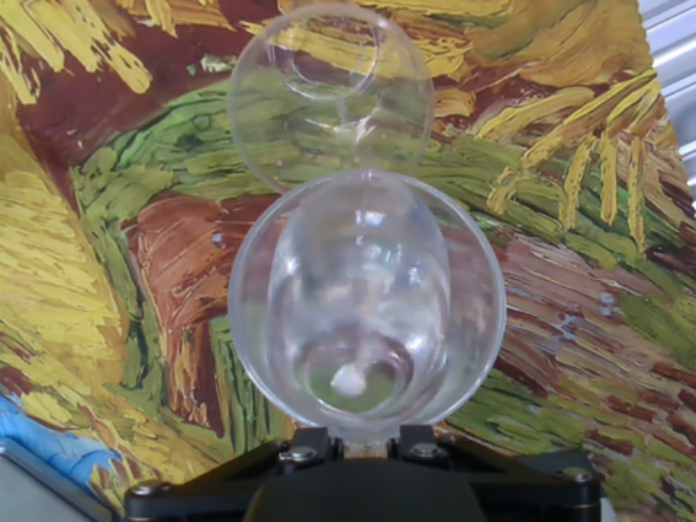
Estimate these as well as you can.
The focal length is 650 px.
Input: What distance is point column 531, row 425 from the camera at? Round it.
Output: about 18in
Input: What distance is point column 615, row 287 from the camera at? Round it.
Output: about 16in
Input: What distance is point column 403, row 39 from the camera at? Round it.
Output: about 12in
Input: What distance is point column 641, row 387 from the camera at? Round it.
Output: about 18in
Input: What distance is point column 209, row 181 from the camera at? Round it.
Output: about 13in
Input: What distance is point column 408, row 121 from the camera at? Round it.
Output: about 13in
